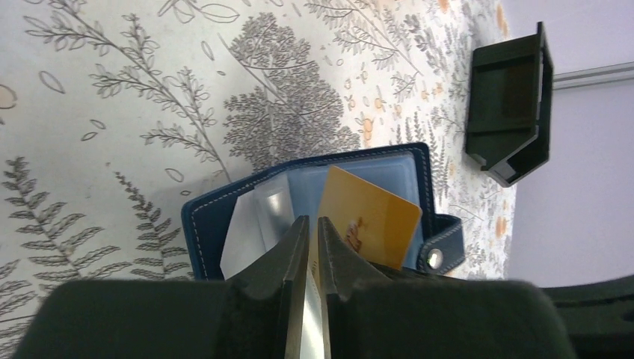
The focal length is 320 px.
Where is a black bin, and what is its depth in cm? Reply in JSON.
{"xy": [507, 142], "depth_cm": 37.8}
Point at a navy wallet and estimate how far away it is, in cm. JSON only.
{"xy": [381, 164], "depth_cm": 16.8}
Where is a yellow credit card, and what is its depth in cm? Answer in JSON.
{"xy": [375, 218], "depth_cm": 14.4}
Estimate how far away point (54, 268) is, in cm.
10.8
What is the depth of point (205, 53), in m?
0.146
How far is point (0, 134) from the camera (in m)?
0.098
